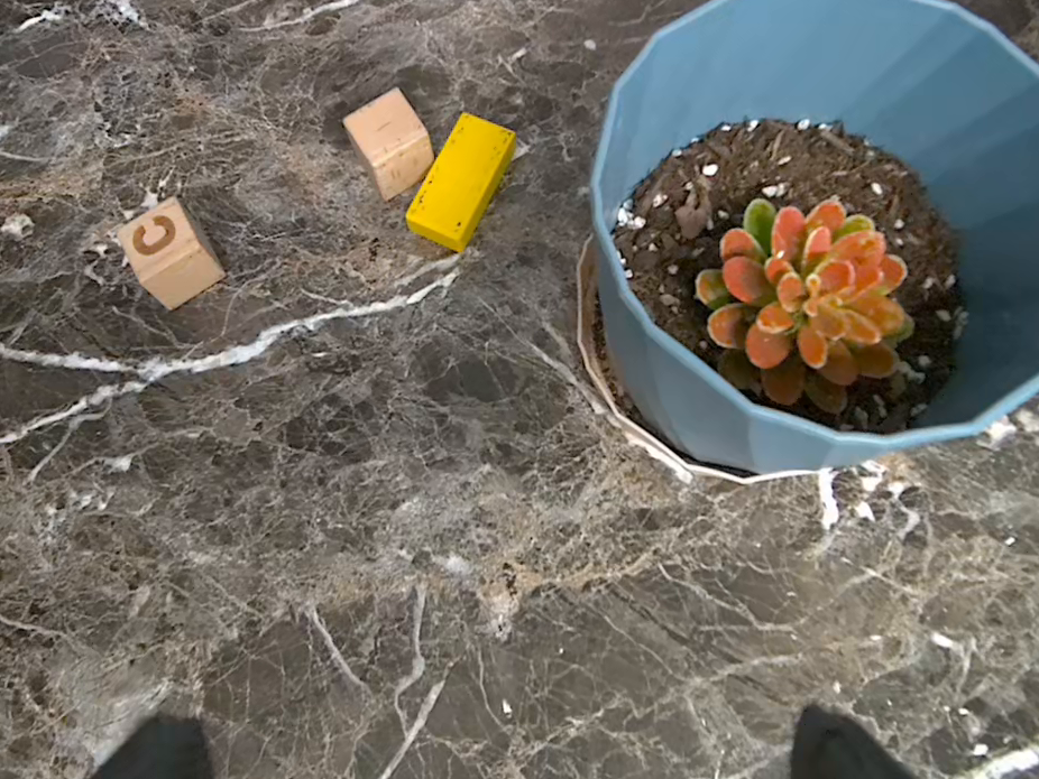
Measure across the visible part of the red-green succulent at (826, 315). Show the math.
Physical size ≈ 5.9 cm
Edge pixels: (721, 254), (897, 356)
Size in the image = √((897 − 721)² + (356 − 254)²) = 203 px
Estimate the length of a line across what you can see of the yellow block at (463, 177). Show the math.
Physical size ≈ 6.1 cm
Edge pixels: (431, 240), (492, 124)
Size in the image = √((492 − 431)² + (240 − 124)²) = 131 px
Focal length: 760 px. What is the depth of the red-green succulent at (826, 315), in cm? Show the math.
Distance from the camera = focal length × physical size ÷ size in the image = 760 × 5.9 ÷ 203 = 22.1 cm
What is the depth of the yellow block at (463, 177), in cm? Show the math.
Distance from the camera = focal length × physical size ÷ size in the image = 760 × 6.1 ÷ 131 = 35.4 cm
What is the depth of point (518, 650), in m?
0.29
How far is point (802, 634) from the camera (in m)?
0.28
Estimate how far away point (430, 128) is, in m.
0.38
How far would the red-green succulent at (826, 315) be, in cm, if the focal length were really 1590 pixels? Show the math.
Distance from the camera = focal length × physical size ÷ size in the image = 1590 × 5.9 ÷ 203 = 46.2 cm
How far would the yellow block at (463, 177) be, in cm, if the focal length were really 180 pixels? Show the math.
Distance from the camera = focal length × physical size ÷ size in the image = 180 × 6.1 ÷ 131 = 8.4 cm
